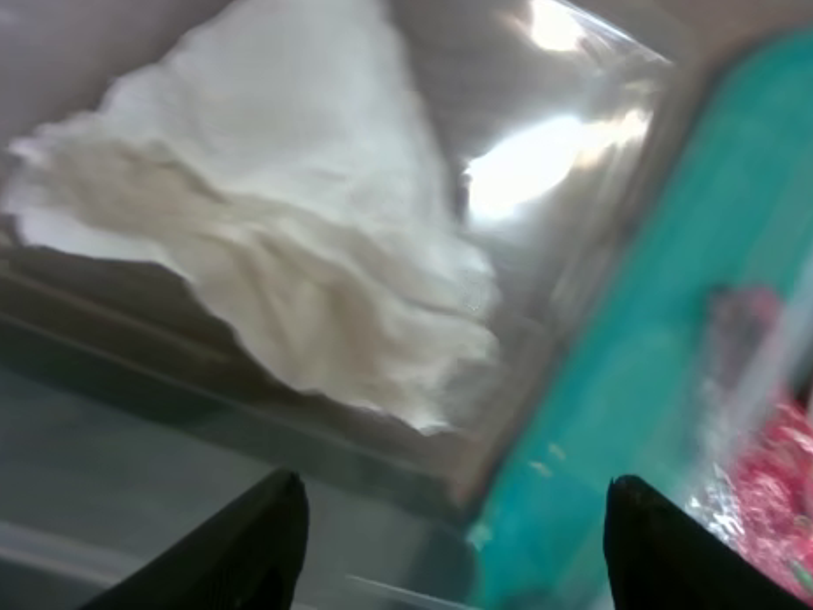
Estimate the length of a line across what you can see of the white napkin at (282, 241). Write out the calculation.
True size: about 12.7 cm
Opposite edges: (165, 57), (393, 414)
Apparent size = sqrt((393 - 165)^2 + (414 - 57)^2) = 424 px
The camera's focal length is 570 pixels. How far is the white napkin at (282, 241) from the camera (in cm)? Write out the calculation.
Distance from the camera = focal length * true size / apparent size = 570 * 12.7 / 424 = 17.1 cm
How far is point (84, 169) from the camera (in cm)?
15.7
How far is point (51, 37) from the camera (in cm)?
18.0
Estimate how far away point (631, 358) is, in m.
0.230
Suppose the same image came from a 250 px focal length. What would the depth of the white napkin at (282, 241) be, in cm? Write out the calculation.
Distance from the camera = focal length * true size / apparent size = 250 * 12.7 / 424 = 7.5 cm
